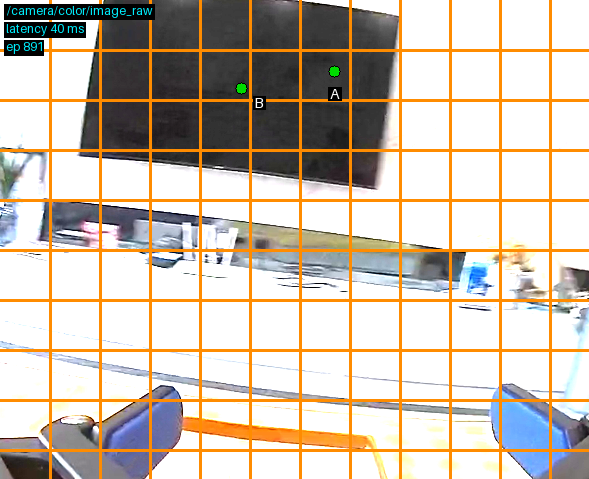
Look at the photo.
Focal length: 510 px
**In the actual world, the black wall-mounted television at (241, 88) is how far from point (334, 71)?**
About 0.3 m, straight-line.

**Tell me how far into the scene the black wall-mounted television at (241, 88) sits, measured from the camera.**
1.7 m from the camera.

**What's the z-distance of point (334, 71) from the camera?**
1.7 m.

